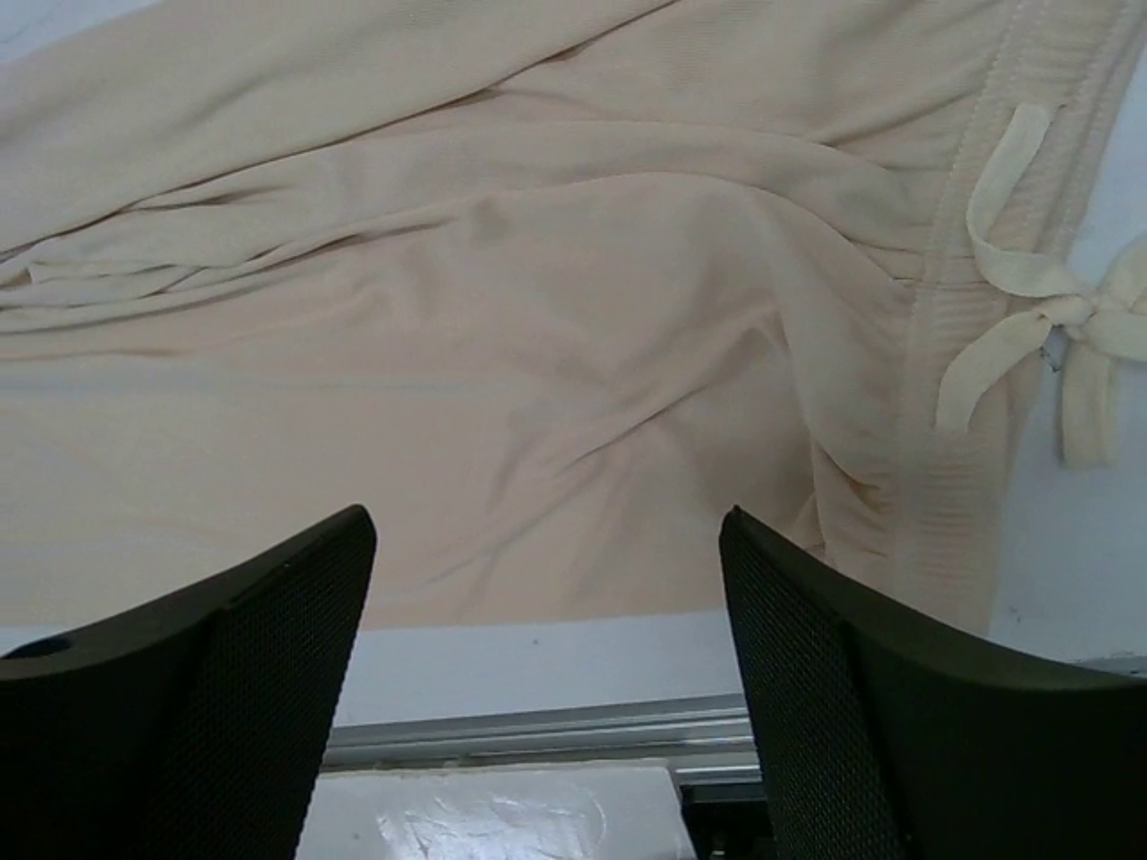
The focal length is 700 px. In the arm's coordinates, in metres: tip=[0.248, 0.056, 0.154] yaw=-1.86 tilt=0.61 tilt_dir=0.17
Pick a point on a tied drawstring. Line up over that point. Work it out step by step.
Tied drawstring: at (1104, 321)
Going straight down, the gripper lands at: (667, 365)
Gap right in the picture ≈ 0.146 m
Gap up in the picture ≈ 0.026 m
Picture right, in the arm's axes = (cos(yaw), sin(yaw)) = (cos(-1.86), sin(-1.86)) = (-0.285, -0.958)
Picture up, in the arm's axes = (-sin(yaw), cos(yaw)) = (0.958, -0.285)
Move = gap right × picture right + gap up × picture up = 0.146 × (-0.285, -0.958) + 0.026 × (0.958, -0.285) = (-0.017, -0.147) m
New position = tip + move = (0.248, 0.056) + (-0.017, -0.147) = (0.231, -0.091) m
Length of the move = √((-0.017)² + (-0.147)²) = 0.148 m
Already lined up (within 0.02 m)? 0.148 ≥ 0.02, so no
